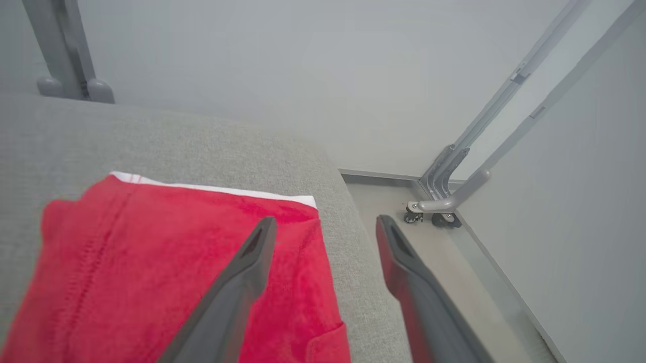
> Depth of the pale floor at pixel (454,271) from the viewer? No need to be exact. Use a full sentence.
Looking through the camera, the pale floor at pixel (454,271) is about 29 inches away.
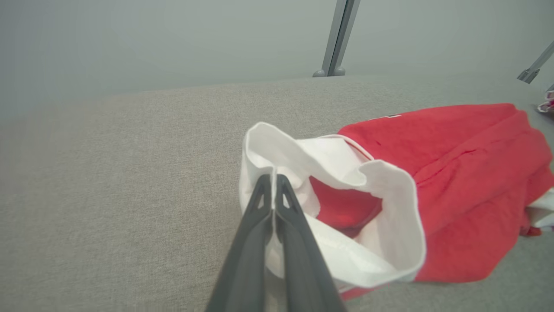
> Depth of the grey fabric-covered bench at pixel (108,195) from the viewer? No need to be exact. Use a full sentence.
Looking through the camera, the grey fabric-covered bench at pixel (108,195) is about 8 inches away.
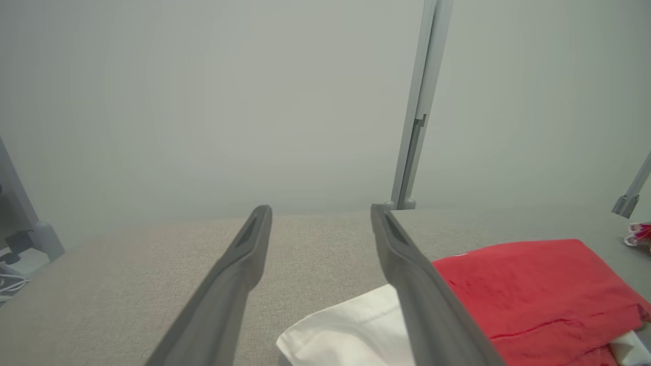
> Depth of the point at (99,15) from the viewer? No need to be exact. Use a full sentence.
Looking through the camera, the point at (99,15) is about 18 inches away.
